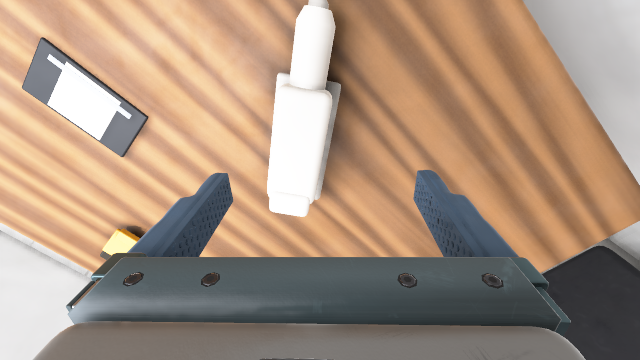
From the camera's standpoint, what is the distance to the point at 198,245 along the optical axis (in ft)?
0.41

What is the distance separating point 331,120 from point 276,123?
6.3 cm

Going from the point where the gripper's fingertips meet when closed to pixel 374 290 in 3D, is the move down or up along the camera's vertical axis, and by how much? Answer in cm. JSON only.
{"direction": "down", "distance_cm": 2.3}

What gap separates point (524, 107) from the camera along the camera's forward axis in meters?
0.27

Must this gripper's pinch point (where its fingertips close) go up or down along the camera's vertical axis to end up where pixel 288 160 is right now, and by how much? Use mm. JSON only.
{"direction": "up", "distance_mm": 21}

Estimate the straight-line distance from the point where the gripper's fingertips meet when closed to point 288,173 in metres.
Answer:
0.09

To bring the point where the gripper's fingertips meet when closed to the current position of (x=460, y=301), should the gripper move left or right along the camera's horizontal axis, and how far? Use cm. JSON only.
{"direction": "right", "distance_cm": 3.1}

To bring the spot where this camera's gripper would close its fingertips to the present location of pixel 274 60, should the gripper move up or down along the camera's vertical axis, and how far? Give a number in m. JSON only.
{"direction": "up", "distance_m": 0.117}

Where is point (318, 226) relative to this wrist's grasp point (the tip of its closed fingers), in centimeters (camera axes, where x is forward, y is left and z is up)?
(17.8, 0.3, -5.5)

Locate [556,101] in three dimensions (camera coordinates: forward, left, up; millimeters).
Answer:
(263, -229, 76)

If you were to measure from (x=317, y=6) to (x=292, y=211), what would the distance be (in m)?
0.17

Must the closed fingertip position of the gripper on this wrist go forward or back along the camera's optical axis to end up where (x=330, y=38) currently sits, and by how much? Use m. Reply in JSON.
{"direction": "forward", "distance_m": 0.051}

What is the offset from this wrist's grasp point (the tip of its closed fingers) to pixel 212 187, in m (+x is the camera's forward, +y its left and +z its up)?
(-0.019, 0.059, 0.000)

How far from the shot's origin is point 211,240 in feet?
1.18

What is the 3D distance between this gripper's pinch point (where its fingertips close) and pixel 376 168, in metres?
0.15

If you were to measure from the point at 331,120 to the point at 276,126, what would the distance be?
0.06 meters

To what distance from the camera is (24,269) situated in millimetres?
1388

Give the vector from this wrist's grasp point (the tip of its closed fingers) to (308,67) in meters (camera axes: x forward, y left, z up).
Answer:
(0.054, 0.010, 0.094)

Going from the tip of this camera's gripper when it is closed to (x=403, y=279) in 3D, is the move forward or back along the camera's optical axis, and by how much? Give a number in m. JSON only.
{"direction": "back", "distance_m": 0.096}

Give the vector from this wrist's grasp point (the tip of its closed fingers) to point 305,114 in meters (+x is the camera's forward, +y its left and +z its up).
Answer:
(0.063, 0.013, 0.058)
